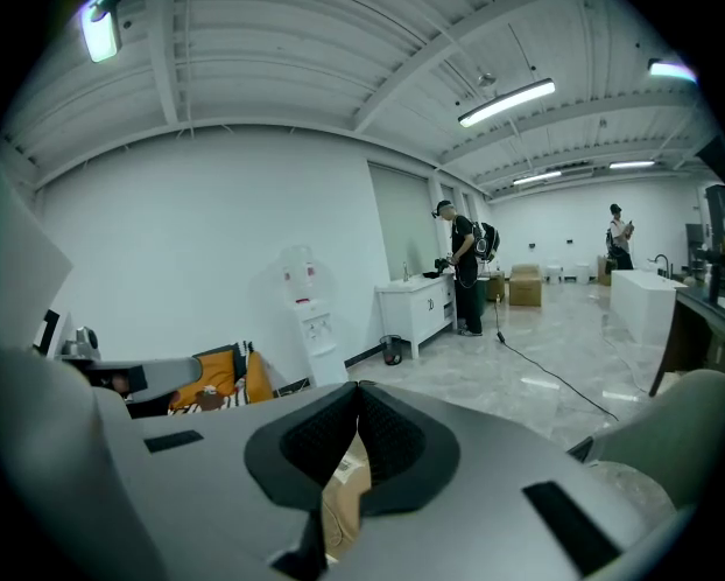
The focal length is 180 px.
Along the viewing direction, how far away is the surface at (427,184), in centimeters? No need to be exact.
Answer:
308 cm
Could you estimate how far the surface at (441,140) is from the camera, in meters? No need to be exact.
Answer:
2.30 m
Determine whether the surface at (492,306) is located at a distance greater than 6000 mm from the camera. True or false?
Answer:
False
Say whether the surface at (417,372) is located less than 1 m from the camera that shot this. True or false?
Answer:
False
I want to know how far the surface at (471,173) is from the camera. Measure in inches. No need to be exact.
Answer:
137 in
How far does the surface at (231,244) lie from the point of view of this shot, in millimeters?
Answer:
1274 mm
